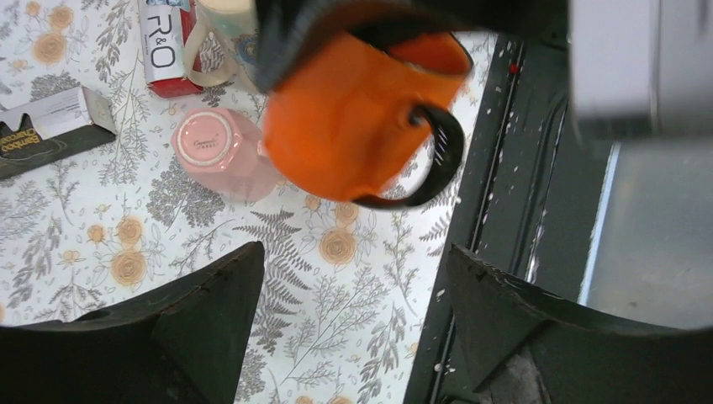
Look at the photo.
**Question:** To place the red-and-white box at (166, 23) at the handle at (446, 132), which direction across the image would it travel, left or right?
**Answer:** Right.

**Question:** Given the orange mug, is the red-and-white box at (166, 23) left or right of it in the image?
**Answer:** Left.

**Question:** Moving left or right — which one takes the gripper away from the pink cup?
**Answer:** Right.

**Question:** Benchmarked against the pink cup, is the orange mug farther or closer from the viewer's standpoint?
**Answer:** Closer.

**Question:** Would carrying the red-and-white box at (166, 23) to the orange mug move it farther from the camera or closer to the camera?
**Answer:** Closer.

